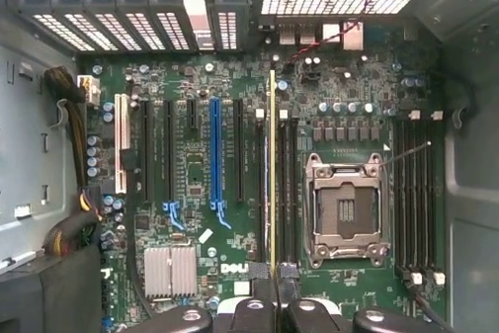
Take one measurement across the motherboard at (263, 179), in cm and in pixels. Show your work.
Real span ≈ 30.8 cm
Opposite edges: (102, 190), (443, 168)
Apparent span = √((443 − 102)² + (190 − 168)²) = 342 px
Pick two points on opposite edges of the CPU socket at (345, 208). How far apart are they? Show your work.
Real span ≈ 8.3 cm
Opposite edges: (345, 164), (347, 258)
Apparent span = √((347 − 345)² + (258 − 164)²) = 94 px
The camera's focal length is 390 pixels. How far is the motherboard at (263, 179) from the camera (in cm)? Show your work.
Distance = focal length × real span ÷ apparent span = 390 × 30.8 ÷ 342 = 35.1 cm
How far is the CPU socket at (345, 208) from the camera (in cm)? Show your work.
Distance = focal length × real span ÷ apparent span = 390 × 8.3 ÷ 94 = 34.4 cm
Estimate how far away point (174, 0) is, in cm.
24.2
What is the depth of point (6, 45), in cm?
24.0
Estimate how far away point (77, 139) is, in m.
0.333
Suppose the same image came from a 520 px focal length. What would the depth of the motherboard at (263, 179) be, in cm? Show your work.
Distance = focal length × real span ÷ apparent span = 520 × 30.8 ÷ 342 = 46.8 cm
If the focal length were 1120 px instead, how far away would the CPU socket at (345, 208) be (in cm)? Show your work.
Distance = focal length × real span ÷ apparent span = 1120 × 8.3 ÷ 94 = 98.9 cm
